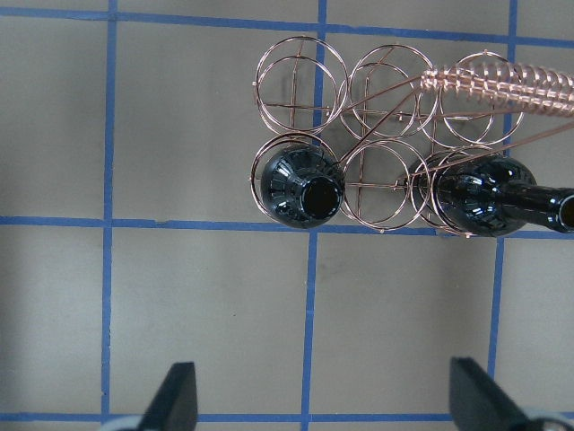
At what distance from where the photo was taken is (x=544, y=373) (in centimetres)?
53.3

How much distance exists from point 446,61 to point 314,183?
0.350 meters

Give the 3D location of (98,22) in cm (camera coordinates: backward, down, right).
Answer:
(-47.0, -21.6, -22.1)

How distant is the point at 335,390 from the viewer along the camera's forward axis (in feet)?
1.694

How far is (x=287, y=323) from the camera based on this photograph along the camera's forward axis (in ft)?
1.664

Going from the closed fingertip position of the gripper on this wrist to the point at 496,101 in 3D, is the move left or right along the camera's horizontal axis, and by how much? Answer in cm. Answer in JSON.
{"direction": "right", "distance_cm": 8.2}

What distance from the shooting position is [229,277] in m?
0.499

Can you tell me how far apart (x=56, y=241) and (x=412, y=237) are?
42.5 centimetres

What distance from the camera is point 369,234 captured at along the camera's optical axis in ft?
1.663

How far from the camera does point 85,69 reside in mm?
473

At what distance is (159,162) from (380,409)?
1.340ft

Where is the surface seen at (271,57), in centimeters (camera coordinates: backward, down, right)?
(-48.6, -18.1, -2.5)

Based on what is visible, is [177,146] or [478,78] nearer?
[478,78]

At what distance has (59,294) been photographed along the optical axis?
0.488 meters

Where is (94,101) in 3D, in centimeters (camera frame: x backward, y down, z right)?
(-47.6, -12.8, -22.8)

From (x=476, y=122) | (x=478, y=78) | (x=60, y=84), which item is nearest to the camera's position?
(x=478, y=78)

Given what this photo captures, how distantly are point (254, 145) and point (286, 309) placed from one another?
202mm

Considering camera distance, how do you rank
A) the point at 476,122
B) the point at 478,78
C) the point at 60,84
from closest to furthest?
the point at 478,78 < the point at 60,84 < the point at 476,122

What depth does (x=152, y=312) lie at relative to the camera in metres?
0.496

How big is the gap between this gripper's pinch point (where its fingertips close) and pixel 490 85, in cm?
14.2

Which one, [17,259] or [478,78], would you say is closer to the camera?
[478,78]

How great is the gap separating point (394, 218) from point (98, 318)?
1.228ft

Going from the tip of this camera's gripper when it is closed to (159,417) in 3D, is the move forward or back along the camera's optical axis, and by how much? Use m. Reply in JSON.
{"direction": "back", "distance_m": 0.050}

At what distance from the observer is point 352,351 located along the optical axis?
51.4 centimetres

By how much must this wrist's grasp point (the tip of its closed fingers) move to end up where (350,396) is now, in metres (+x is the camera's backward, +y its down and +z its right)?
(-0.358, 0.169, 0.062)

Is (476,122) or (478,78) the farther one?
(476,122)

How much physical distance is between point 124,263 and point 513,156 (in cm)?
49.1
